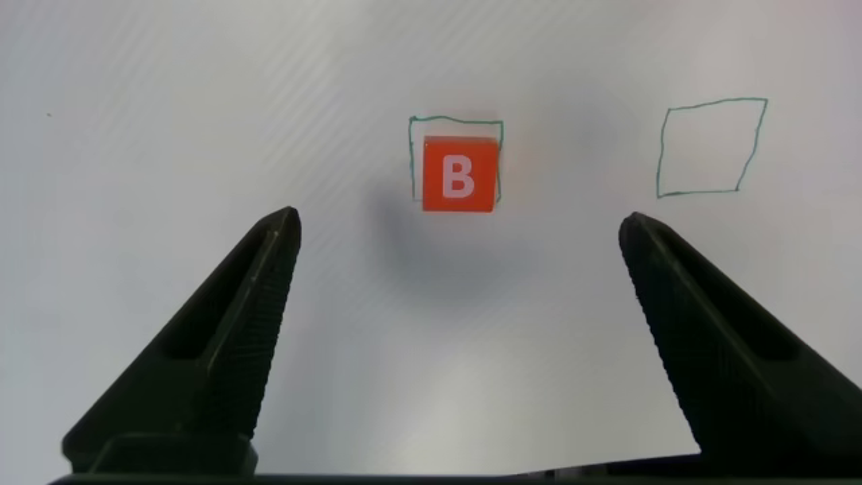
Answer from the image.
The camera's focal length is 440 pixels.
Roughly where is the green drawn square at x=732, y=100 relative to the camera, in inches? Use x right, y up, z backward for the axes and give x, y, z. 5.1, 2.3, -7.2
